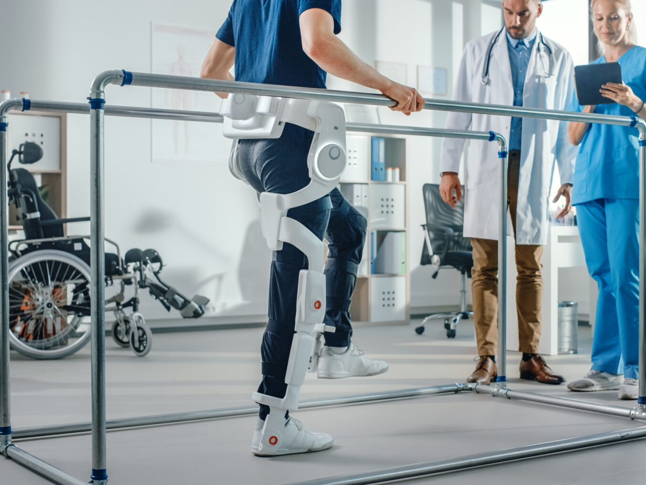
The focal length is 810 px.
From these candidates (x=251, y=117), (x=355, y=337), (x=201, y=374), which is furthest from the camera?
(x=355, y=337)

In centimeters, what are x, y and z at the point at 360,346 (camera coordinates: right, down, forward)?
(19, 53, 416)

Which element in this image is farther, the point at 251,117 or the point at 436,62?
the point at 436,62

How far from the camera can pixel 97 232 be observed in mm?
1533

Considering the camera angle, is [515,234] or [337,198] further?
[515,234]

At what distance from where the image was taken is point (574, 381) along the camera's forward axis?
286cm

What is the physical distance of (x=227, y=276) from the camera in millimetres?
5193

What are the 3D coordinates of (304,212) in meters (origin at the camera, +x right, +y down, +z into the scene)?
(-0.04, -0.07, 1.85)

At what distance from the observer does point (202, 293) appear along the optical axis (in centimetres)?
510

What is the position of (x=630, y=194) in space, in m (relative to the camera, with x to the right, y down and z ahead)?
(1.03, -0.16, 2.70)

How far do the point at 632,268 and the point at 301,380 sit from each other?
1405 millimetres

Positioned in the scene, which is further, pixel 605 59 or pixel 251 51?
pixel 605 59

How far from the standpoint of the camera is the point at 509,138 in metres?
3.03

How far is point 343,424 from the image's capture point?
7.67 ft

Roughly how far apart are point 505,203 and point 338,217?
2.55 feet

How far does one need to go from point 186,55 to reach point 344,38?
3.92 ft

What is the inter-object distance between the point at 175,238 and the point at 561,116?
316 centimetres

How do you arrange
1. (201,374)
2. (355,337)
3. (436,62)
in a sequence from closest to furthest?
(201,374) < (355,337) < (436,62)

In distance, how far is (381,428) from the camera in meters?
2.28

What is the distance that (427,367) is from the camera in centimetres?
348

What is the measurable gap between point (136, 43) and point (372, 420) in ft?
10.7

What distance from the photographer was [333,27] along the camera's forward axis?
176cm

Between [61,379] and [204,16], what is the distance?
2.75 meters
